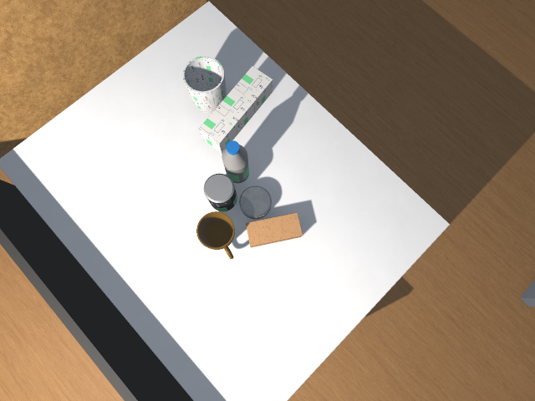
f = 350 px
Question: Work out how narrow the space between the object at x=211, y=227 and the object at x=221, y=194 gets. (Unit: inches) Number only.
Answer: 0.7

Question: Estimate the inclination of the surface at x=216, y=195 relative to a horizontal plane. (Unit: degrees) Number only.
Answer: 0

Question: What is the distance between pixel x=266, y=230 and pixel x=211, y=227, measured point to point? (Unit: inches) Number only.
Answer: 5.9

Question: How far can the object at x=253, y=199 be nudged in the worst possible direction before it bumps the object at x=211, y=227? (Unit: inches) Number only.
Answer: 1.7

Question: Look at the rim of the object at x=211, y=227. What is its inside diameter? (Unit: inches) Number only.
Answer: 3.3

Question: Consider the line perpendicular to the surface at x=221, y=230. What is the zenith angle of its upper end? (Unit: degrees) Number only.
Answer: 0

